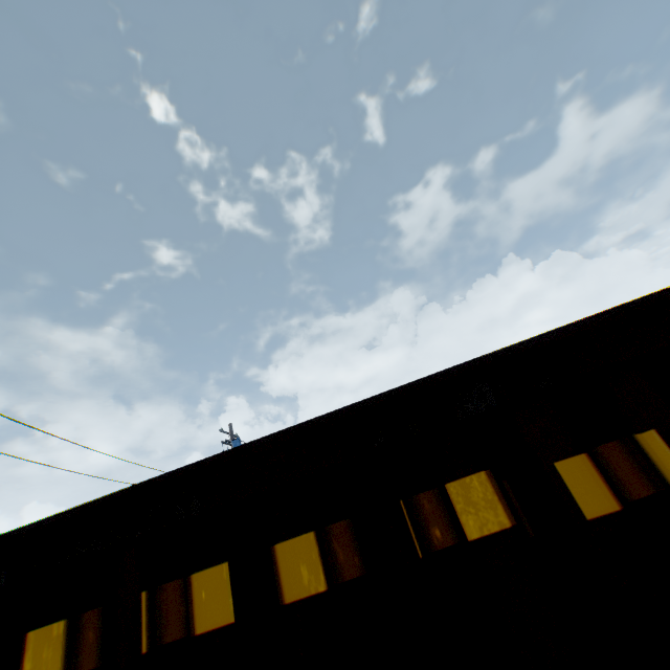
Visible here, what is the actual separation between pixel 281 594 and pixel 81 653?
27.8 inches

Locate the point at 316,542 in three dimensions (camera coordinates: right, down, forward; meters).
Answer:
(-0.06, 0.66, 1.07)

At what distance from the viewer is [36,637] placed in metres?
1.12

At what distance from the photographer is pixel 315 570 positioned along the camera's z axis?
103 centimetres

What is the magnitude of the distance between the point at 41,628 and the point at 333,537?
1040 mm

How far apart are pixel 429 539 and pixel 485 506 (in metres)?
0.20

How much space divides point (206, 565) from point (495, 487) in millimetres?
963

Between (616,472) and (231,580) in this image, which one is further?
(231,580)

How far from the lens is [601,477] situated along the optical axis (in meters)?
0.98

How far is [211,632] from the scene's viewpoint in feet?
3.34

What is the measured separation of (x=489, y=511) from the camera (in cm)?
100

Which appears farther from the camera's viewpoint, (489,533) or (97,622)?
(97,622)

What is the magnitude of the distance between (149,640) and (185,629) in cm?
12

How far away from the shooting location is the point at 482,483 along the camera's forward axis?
3.41 ft

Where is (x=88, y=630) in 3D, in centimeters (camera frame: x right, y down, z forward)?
(-82, 98, 111)

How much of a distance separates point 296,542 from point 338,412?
43 centimetres

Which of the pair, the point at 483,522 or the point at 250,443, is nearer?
the point at 483,522

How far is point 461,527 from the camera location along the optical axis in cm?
100

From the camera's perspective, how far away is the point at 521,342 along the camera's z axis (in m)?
1.19

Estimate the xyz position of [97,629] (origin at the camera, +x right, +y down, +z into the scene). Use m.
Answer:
(-0.78, 0.97, 1.11)

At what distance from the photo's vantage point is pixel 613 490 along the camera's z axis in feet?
3.18
